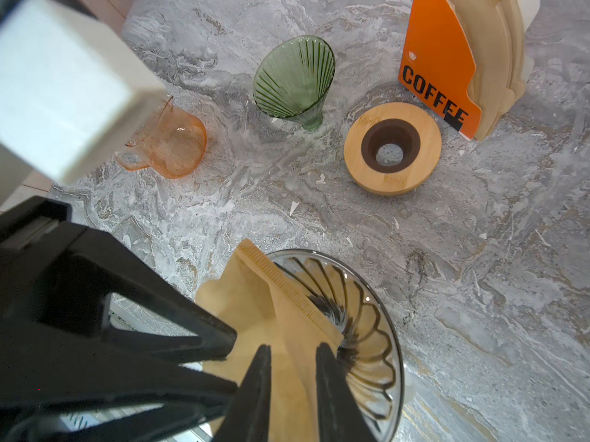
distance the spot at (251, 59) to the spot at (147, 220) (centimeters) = 30.1
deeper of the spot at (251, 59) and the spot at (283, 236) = spot at (251, 59)
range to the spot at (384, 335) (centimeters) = 12.9
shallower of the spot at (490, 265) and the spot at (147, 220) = spot at (490, 265)
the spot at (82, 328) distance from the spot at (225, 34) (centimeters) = 48.6
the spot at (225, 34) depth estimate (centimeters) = 43.5
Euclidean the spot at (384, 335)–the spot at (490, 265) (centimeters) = 18.2
